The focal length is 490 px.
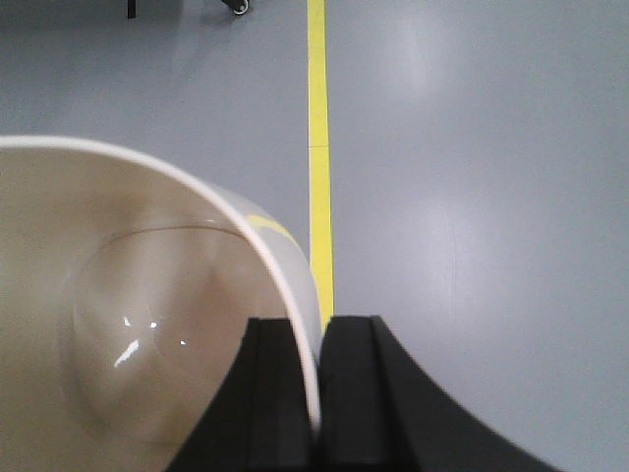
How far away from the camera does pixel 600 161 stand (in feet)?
4.194

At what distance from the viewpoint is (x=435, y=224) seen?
1.220m

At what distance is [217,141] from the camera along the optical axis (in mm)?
1408

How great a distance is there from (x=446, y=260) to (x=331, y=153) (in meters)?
0.435

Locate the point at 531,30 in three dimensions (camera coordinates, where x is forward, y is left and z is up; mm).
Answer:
(1548, -684, 598)

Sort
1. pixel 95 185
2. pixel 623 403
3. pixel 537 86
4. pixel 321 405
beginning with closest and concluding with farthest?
pixel 321 405 < pixel 95 185 < pixel 623 403 < pixel 537 86

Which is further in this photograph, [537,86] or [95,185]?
[537,86]

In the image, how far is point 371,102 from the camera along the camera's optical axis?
144.6 centimetres

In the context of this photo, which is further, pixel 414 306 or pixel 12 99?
pixel 12 99

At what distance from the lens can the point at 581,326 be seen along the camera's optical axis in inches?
41.84

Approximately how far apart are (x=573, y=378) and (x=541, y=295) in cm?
18.4

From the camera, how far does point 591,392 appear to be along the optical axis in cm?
99.3

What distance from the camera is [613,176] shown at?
1.252 m

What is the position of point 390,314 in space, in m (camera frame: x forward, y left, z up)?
(1.112, -0.174, -0.215)

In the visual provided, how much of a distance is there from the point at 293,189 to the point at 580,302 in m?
0.732

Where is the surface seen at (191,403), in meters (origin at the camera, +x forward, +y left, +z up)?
(0.189, 0.048, -0.071)

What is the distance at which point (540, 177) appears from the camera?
1.270m

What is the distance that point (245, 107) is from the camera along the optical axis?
4.817 feet

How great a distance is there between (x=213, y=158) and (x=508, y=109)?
849 mm

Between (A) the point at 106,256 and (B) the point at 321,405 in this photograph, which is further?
(A) the point at 106,256

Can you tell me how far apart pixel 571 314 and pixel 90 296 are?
3.673 feet

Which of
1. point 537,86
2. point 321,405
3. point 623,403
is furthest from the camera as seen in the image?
point 537,86

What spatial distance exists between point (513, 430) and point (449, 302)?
0.286 m
